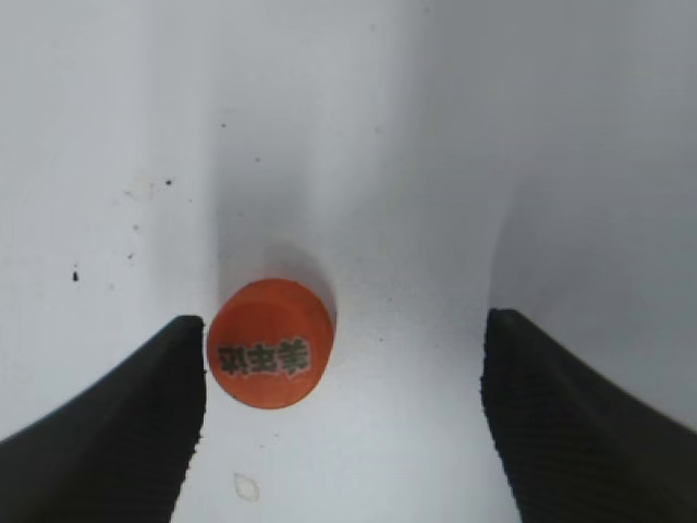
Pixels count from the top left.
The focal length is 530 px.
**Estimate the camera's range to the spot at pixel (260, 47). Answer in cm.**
The depth is 11.6 centimeters.

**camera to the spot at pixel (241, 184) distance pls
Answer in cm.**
Approximately 12.6 centimeters.

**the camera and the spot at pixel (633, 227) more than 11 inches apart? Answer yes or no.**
no

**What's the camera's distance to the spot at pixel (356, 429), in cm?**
13.8 centimeters or so.

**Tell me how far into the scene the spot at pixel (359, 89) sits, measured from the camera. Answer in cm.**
Roughly 11.5 centimeters from the viewpoint.

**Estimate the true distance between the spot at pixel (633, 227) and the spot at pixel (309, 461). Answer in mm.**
Roughly 98 millimeters in a straight line.

